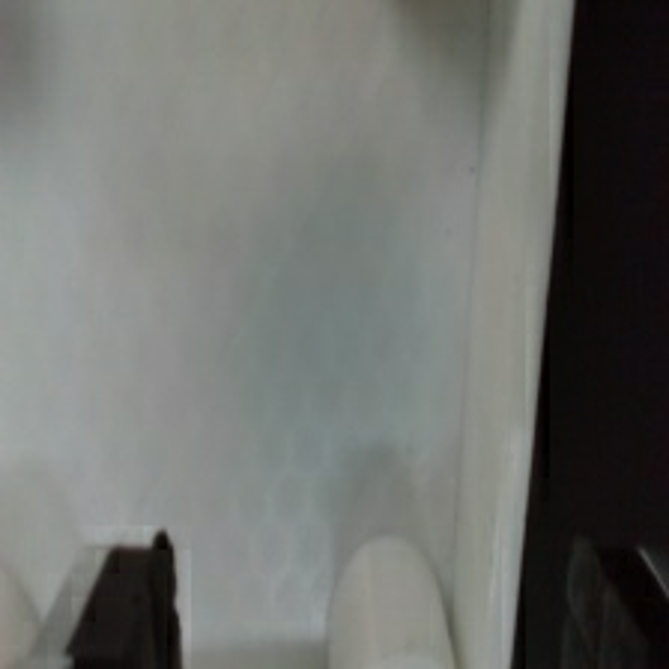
Q1. What distance separates pixel (270,288) from pixel (240,554) in inches? Roughly is fine.
A1. 2 inches.

Q2. How much distance separates the camera from pixel (264,353) in inches? Roughly is fine.
A2. 5 inches.

Q3. quick q: the rounded corner pocket at (395,598) under 3 inches from the cam?
A3. Nope.

Q4. How far is pixel (264,353) from pixel (470,413) in inches? Roughly is fine.
A4. 2 inches.

Q5. Estimate how far from the lens pixel (28,458) is. In inches, please. Roughly is fine.
A5. 5 inches.

Q6. Find the distance between pixel (377,473) and the camera. In inches, please. Roughly is fine.
A6. 5 inches.

Q7. What depth does the camera see pixel (240,554) at in inches? Roughly is fine.
A7. 5 inches.

